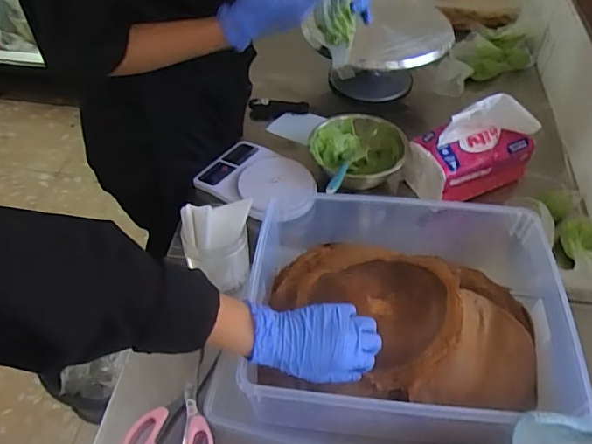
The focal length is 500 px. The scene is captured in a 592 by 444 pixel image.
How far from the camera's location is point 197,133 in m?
0.86

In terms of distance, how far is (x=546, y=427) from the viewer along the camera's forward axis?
1.579 ft

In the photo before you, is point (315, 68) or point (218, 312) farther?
point (315, 68)

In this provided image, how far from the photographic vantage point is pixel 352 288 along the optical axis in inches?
23.55

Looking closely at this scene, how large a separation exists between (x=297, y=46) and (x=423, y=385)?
78.2 cm

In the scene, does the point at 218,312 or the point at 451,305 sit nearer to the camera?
the point at 218,312

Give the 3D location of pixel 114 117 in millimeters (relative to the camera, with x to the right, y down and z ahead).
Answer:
(-317, -182, 870)

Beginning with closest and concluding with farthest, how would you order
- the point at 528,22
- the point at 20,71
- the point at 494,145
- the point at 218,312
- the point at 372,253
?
the point at 218,312 → the point at 372,253 → the point at 494,145 → the point at 528,22 → the point at 20,71

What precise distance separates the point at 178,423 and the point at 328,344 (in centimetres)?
22.9

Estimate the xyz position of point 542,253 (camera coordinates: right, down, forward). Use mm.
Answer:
(327, 42, 661)

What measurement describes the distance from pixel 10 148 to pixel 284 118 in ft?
5.54

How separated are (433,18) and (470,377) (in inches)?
32.56

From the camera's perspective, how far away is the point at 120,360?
1211 mm

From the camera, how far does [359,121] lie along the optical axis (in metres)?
0.91

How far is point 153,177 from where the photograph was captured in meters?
0.85

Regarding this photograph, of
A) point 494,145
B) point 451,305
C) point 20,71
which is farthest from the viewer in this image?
point 20,71

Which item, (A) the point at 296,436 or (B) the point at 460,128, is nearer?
(A) the point at 296,436

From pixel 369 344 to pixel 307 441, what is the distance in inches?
6.53

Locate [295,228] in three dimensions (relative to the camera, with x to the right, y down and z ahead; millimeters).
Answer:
(-1, 11, 832)

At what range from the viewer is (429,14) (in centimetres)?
113.1

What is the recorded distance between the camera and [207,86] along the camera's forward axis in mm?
854

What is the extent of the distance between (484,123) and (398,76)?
281mm

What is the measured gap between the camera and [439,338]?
539 mm
